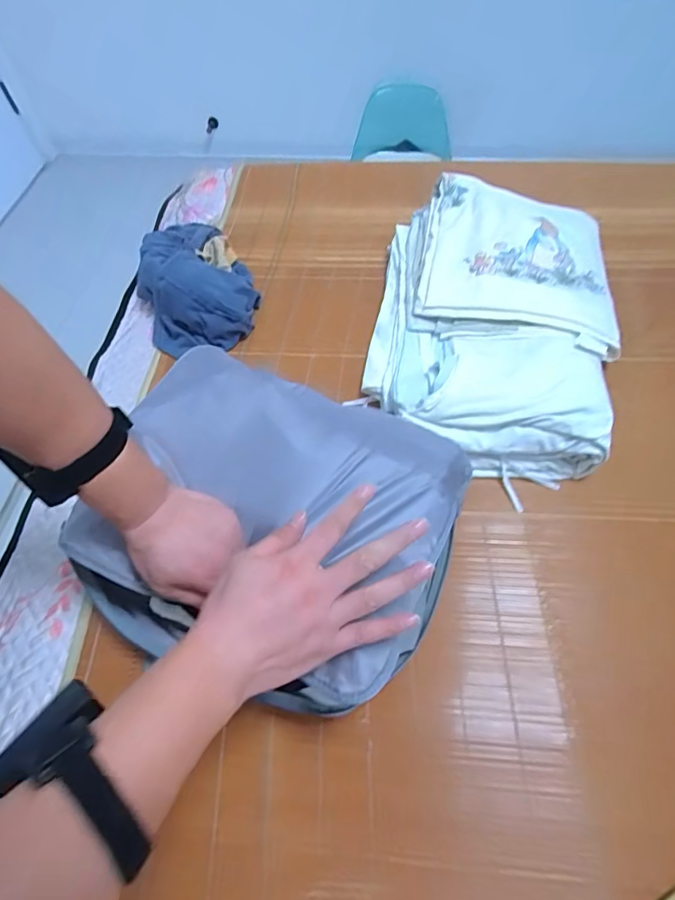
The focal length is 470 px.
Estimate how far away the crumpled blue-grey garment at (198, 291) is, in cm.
79.2
